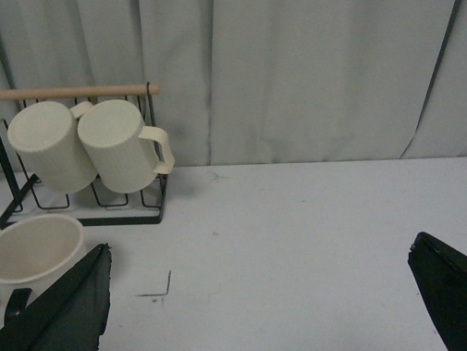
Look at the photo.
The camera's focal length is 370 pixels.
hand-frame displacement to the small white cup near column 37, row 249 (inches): 8.0 left, 8.3 down and 8.8 forward
